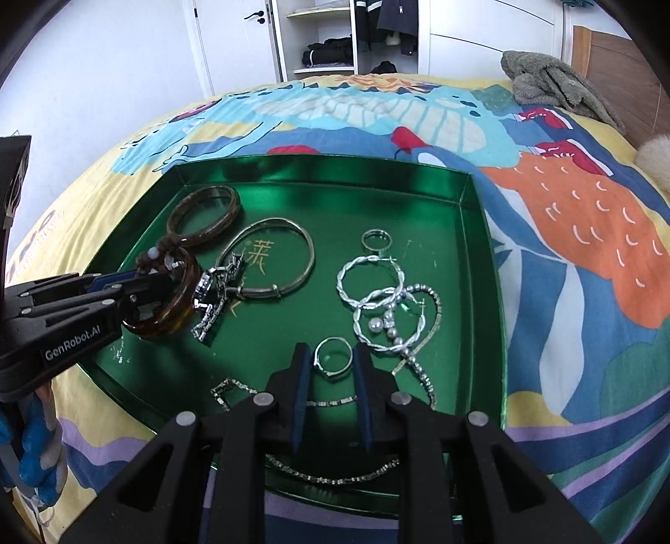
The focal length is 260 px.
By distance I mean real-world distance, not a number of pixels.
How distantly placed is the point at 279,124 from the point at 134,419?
395mm

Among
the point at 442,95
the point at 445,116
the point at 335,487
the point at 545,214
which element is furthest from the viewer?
the point at 442,95

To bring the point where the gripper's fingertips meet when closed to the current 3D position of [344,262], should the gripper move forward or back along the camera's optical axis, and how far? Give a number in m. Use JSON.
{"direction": "forward", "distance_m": 0.036}

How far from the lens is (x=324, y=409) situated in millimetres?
114

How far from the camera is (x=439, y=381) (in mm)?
115

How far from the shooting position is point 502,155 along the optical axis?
0.796 ft

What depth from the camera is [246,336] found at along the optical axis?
0.141m

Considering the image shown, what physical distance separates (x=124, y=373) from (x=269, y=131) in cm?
34.1

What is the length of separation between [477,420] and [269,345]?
11.0cm

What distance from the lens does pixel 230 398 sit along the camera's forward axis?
0.389ft

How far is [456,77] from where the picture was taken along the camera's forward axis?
0.812 m

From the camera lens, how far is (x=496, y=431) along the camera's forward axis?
56mm

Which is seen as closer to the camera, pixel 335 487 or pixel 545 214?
pixel 335 487

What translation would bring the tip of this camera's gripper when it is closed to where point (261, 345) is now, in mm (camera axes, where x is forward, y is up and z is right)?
(8, 1, -40)

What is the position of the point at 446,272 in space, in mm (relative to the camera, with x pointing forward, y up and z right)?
(153, 6, 73)

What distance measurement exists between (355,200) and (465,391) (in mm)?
159

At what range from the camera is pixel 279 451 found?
0.064 m

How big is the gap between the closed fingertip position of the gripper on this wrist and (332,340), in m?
0.008

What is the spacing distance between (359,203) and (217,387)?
0.541 ft

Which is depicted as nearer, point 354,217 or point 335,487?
point 335,487

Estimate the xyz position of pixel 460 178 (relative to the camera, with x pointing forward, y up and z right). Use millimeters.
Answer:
(173, 81, 102)

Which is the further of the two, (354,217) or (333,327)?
(354,217)

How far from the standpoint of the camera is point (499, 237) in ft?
0.499

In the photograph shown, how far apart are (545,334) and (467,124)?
1.205 feet

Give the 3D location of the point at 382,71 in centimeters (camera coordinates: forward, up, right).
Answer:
(106.9, 118.7, 28.8)

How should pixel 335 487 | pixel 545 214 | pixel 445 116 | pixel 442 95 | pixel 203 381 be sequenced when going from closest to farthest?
pixel 335 487 < pixel 203 381 < pixel 545 214 < pixel 445 116 < pixel 442 95

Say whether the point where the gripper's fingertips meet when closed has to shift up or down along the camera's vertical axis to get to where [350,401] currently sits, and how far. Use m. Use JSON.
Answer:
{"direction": "down", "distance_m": 0.022}
